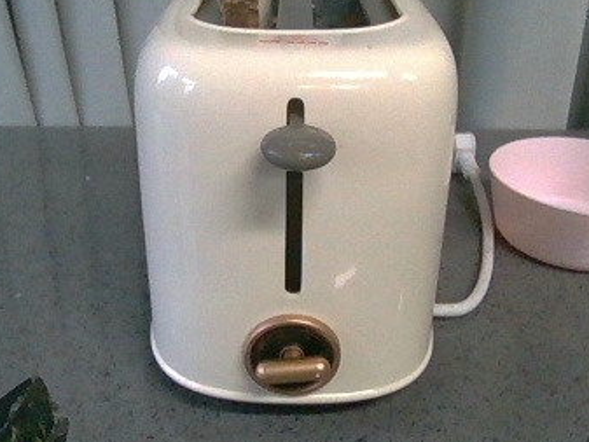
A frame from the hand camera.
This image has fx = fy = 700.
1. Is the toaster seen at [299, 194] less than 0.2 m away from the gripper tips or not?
yes
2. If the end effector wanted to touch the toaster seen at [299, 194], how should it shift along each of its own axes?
right: 0.002 m, down: 0.039 m, forward: 0.143 m
